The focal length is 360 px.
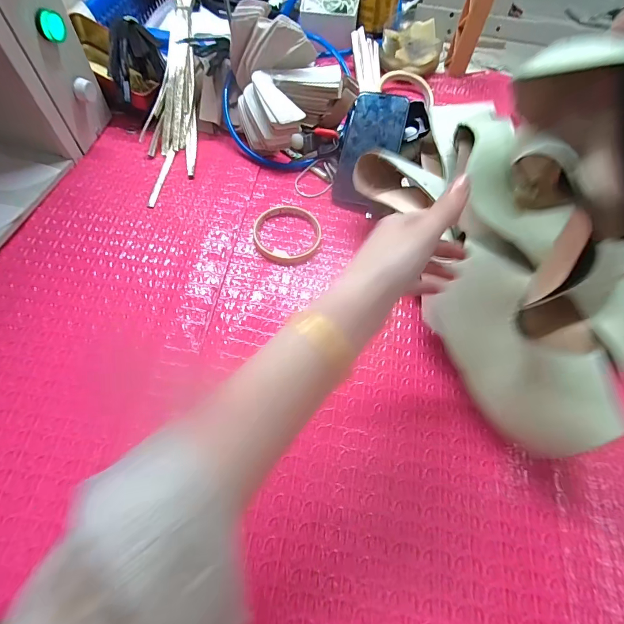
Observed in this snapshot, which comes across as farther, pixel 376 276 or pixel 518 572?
pixel 518 572

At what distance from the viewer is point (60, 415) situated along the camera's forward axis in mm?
338

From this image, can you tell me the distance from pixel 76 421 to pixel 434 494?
0.340 meters

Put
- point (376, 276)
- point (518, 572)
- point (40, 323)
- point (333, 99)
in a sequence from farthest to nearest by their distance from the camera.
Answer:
point (333, 99) > point (40, 323) > point (518, 572) > point (376, 276)

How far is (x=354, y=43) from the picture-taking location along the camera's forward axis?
558mm

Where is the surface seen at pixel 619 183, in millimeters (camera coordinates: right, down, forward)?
(190, -80, 222)

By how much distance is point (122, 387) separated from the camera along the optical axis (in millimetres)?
351

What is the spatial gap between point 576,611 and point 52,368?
51.5 centimetres

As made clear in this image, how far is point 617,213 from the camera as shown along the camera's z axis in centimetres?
22.4

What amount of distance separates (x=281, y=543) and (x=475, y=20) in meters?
0.698

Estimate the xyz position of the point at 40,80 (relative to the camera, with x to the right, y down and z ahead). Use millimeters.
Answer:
(-310, -265, 410)

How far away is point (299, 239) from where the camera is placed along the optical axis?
45.7 centimetres

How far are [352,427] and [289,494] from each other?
83mm

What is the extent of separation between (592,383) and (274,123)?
1.480 ft

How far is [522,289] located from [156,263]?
0.395 metres

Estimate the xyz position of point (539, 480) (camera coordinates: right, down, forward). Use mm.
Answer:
(213, 158, 335)

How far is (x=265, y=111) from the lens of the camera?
0.466m

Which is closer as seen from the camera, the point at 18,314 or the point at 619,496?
the point at 619,496

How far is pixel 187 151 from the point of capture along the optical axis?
0.513m

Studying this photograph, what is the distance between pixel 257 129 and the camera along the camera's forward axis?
19.06 inches

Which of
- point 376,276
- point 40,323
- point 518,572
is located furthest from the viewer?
point 40,323

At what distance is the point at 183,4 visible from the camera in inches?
21.06

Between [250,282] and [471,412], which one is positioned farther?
[250,282]
